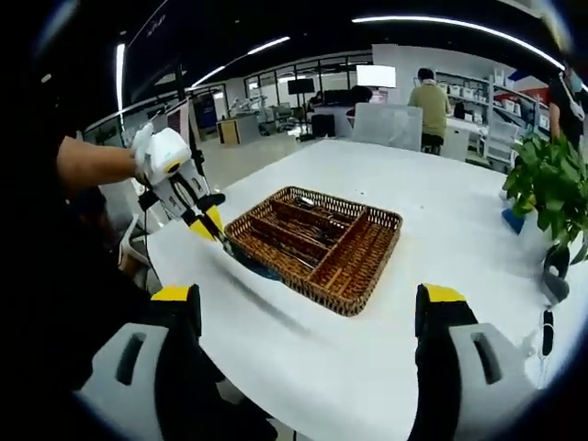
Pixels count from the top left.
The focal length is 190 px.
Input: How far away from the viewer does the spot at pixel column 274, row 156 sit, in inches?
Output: 142.6 in
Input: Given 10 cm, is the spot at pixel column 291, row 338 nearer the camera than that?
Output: No
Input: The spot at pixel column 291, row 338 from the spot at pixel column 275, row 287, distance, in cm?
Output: 11.3 cm
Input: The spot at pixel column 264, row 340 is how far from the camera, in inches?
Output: 9.9 in
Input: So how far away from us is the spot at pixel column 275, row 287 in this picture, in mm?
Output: 347 mm
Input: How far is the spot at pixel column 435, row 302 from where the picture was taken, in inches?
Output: 2.8 in
